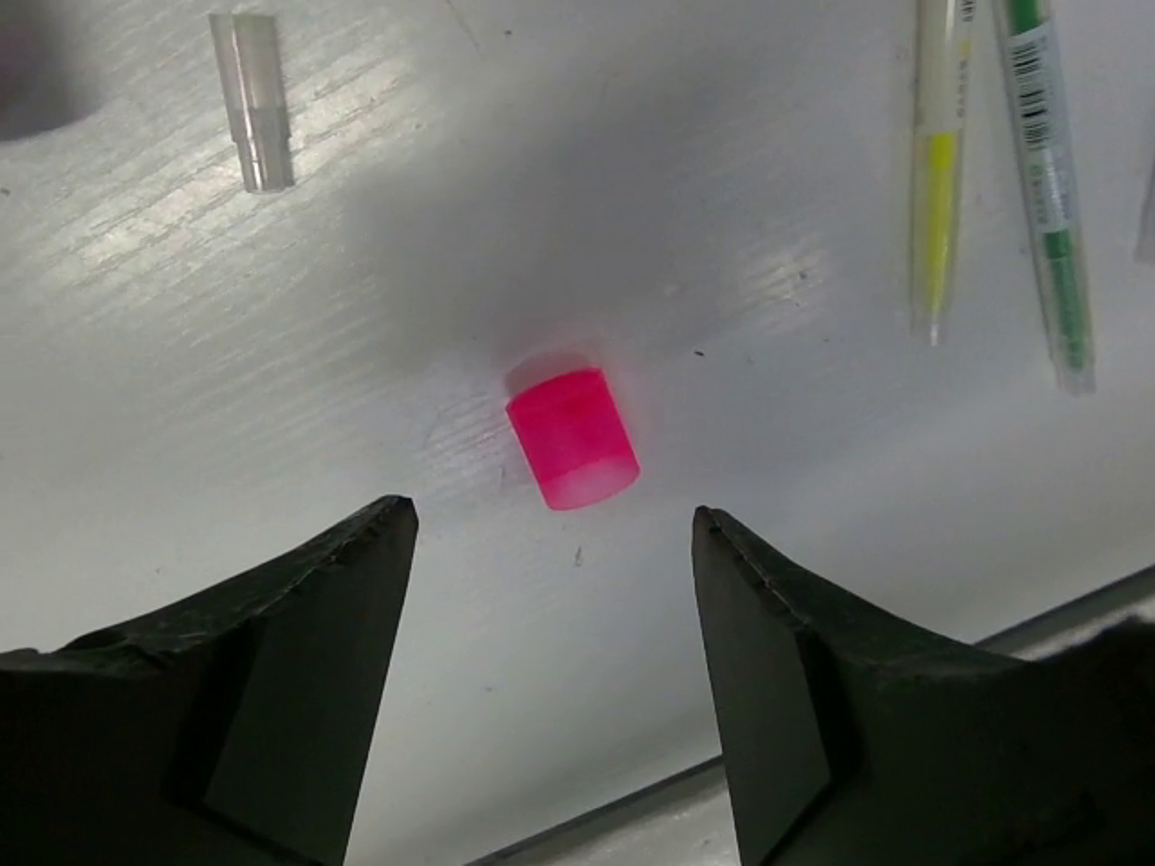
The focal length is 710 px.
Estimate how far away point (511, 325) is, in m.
0.18
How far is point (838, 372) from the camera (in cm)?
19.3
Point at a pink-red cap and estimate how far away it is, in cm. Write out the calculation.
Position in the image: (567, 423)
Edges: (550, 379), (598, 500)
Span in pixels = sqrt((598 - 550)**2 + (500 - 379)**2) = 130 px
Actual span ~ 3.3 cm
Distance = focal length * actual span / span in pixels = 710 * 3.3 / 130 = 18.0 cm
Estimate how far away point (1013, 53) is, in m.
0.16
